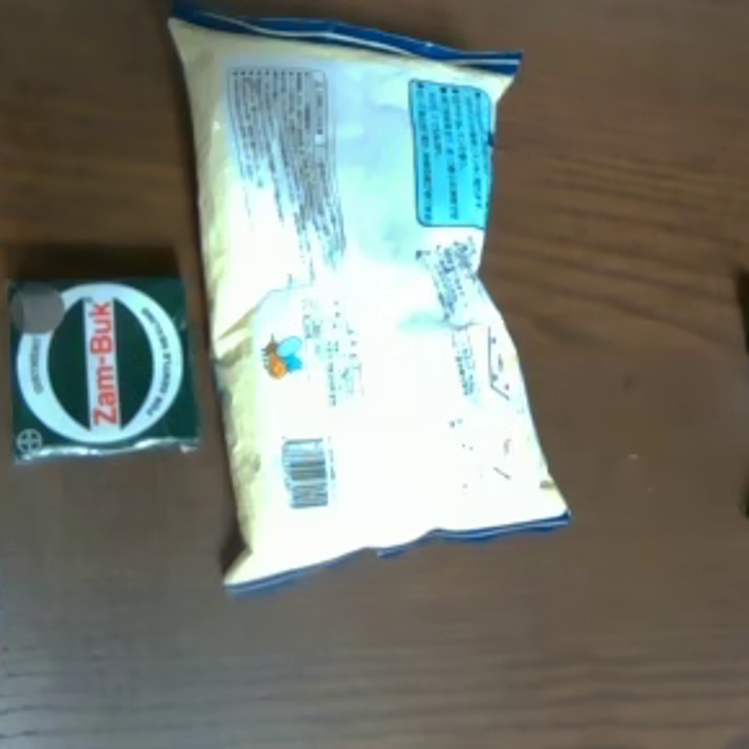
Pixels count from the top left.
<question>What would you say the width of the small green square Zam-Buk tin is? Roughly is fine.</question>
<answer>6 cm</answer>
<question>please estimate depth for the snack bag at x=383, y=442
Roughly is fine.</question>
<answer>31 cm</answer>
